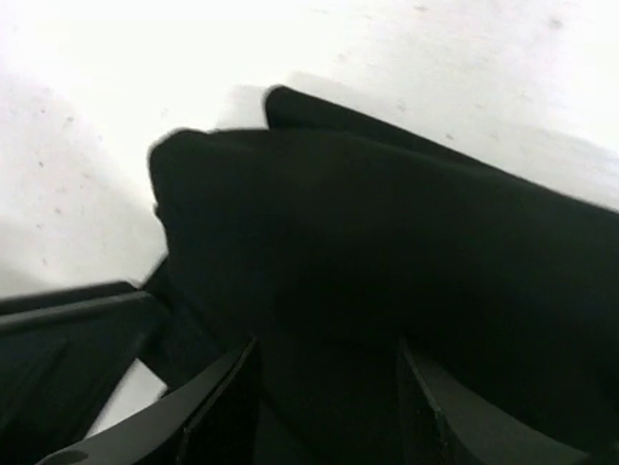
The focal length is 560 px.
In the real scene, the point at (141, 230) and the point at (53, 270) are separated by 0.06 meters, point to point.
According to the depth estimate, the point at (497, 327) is 0.15 meters from the camera.
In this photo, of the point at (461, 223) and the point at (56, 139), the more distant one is the point at (56, 139).
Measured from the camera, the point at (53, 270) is 0.27 meters away.
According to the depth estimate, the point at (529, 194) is 0.15 meters from the camera.
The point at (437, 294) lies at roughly 0.16 meters from the camera.
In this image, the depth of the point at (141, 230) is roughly 0.24 meters.
